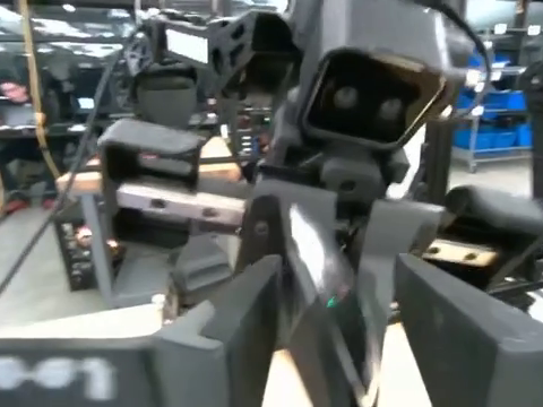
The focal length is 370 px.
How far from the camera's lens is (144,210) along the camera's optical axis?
161mm

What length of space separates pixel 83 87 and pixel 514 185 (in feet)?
15.093

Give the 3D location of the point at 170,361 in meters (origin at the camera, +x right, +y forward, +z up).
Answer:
(-0.010, 0.039, -0.016)

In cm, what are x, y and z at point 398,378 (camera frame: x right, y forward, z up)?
(17.3, 47.9, -23.8)

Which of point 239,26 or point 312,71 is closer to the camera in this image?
point 312,71

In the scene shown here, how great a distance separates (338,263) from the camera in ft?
0.393

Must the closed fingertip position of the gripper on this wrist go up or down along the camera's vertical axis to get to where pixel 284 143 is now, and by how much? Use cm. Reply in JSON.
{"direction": "up", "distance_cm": 4.4}

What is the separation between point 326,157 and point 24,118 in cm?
422.3

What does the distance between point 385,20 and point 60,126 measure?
13.507 ft

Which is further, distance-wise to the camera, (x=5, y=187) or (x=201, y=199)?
(x=5, y=187)

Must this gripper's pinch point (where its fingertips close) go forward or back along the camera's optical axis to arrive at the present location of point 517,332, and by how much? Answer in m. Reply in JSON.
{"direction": "back", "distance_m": 0.050}

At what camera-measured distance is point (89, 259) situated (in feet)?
7.544

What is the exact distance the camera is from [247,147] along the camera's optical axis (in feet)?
7.181

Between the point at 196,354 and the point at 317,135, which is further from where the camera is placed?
the point at 317,135

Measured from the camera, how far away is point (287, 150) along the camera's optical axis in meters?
0.149

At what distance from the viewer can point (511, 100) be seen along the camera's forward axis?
4.483 metres

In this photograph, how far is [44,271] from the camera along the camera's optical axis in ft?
8.611

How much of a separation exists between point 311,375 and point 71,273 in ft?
8.304

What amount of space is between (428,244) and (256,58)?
0.475 feet

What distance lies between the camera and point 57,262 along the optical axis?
2.752m

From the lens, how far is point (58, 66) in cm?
374.0

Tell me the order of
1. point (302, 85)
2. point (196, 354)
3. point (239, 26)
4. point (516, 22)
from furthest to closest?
1. point (516, 22)
2. point (239, 26)
3. point (302, 85)
4. point (196, 354)

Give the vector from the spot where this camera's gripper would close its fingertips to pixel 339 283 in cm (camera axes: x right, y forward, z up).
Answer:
(0.1, 0.8, -0.5)

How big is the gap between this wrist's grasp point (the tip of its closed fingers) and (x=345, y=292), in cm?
1.1

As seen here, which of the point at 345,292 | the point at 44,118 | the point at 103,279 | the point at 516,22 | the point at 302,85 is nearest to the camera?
the point at 345,292

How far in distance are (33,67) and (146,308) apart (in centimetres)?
388.6

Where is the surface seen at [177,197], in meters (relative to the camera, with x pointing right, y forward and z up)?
(-0.036, 0.145, 0.002)
